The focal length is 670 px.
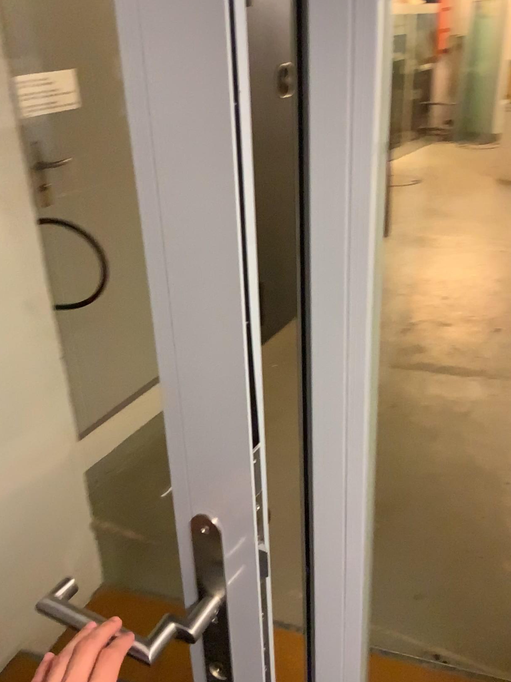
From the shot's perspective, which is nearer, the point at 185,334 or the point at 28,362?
the point at 185,334

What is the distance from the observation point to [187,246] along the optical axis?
51 centimetres

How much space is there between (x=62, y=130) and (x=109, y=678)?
7.33ft

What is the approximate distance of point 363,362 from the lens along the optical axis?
0.65 meters

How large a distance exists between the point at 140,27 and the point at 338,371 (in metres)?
0.36

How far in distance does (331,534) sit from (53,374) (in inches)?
53.8

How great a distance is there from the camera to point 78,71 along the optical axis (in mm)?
2403

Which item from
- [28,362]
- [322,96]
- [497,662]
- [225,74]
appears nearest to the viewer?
[225,74]

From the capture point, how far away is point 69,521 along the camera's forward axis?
2.12 meters

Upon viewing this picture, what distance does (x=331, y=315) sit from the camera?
2.11 feet

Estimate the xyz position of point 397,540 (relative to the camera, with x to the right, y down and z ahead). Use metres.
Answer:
(0.55, 0.77, 2.59)

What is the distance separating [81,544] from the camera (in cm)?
218

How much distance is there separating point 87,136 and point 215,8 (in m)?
2.23

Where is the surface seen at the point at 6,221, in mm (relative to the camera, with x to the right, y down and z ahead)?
(-626, -301, 1677)

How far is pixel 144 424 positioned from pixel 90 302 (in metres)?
0.69

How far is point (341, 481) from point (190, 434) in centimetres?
19

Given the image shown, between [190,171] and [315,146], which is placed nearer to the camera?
[190,171]

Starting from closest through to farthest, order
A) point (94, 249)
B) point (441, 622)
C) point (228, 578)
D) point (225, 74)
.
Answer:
point (225, 74) → point (228, 578) → point (441, 622) → point (94, 249)

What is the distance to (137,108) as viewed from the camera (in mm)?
477

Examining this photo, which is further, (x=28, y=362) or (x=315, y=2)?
(x=28, y=362)

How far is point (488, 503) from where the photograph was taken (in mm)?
2684

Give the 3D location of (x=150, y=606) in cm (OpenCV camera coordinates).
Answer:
(-34, 86, 221)

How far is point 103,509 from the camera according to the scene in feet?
9.48
